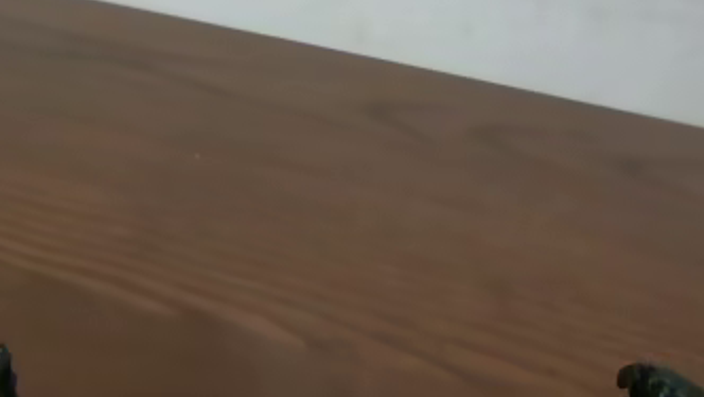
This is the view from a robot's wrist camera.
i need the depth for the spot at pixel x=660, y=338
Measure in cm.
37.2 cm
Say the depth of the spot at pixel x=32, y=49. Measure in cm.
50.4 cm
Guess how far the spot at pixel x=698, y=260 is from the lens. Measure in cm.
44.0 cm
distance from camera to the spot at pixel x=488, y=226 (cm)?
42.7 cm
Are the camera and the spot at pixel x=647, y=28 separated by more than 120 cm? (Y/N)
N
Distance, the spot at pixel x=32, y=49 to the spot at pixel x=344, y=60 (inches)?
9.8 in
